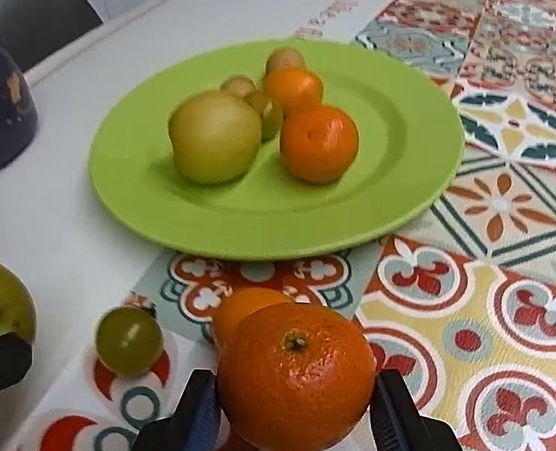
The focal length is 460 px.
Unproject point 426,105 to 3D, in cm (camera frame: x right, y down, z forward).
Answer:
(9.1, -7.5, 27.2)

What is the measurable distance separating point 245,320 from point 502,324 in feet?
0.407

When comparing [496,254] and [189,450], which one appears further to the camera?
[496,254]

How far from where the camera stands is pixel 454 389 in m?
0.164

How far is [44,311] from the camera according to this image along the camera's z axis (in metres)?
0.206

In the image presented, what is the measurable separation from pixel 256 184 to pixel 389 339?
0.110 m

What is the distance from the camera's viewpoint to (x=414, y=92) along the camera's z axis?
28.3 centimetres

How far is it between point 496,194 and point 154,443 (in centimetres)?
22.2

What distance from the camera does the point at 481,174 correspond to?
25.1 cm

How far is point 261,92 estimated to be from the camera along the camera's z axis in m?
0.271

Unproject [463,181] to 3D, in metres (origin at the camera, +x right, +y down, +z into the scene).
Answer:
(0.105, -0.026, 0.248)

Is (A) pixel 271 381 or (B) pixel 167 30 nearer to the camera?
(A) pixel 271 381

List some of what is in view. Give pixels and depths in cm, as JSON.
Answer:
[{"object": "patterned runner", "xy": [514, 311], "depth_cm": 18.6}, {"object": "mandarin", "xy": [298, 376], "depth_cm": 10.5}, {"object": "green grape", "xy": [129, 339], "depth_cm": 16.7}]

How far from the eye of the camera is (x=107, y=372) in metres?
0.181

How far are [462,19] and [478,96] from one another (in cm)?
17.4

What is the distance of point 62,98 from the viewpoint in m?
0.365

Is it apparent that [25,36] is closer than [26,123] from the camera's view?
No

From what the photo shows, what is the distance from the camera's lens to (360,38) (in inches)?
15.39
